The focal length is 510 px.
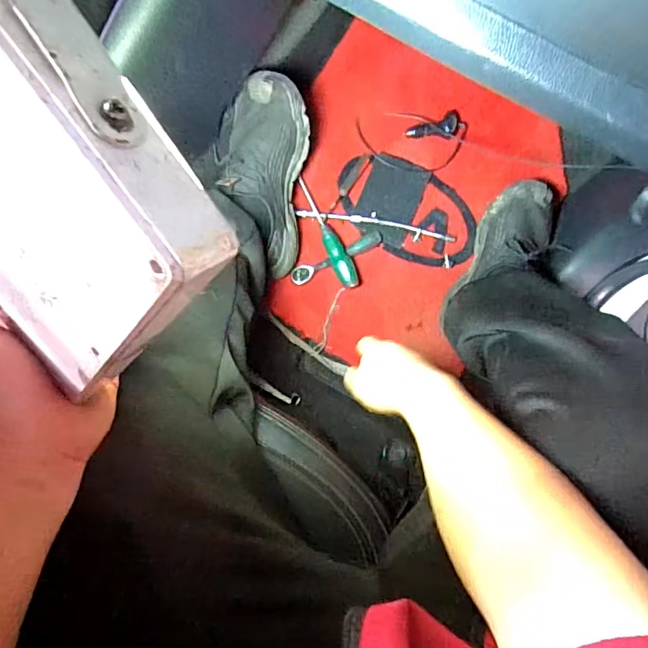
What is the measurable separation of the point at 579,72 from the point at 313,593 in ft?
1.313

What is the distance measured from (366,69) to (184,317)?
62.6 cm

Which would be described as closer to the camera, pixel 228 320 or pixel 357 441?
pixel 228 320

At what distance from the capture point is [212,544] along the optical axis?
0.399m

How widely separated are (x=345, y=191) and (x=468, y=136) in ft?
0.775

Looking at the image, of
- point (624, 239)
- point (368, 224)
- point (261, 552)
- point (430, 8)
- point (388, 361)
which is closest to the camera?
point (430, 8)

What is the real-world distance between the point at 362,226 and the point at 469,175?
0.207m

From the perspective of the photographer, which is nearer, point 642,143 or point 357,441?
point 642,143

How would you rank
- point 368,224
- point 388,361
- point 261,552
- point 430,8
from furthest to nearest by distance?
point 368,224, point 388,361, point 261,552, point 430,8

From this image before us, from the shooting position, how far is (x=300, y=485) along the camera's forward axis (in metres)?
0.502

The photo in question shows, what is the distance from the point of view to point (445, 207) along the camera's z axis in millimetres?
841

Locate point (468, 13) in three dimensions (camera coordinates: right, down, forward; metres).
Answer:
(0.087, -0.187, 0.307)

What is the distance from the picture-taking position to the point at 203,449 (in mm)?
411

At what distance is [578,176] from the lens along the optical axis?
2.745 ft

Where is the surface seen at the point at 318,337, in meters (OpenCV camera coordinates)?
(-0.008, 0.022, 0.805)

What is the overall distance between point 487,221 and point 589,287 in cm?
18.4

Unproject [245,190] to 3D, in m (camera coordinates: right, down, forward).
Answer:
(-0.104, -0.176, 0.671)

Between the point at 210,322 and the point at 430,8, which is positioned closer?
the point at 430,8

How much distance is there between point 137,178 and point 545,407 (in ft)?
1.342

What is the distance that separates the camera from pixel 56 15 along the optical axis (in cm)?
15.0

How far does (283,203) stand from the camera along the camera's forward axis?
727 millimetres

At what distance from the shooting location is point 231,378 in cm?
46.3

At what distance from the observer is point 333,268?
2.606 ft
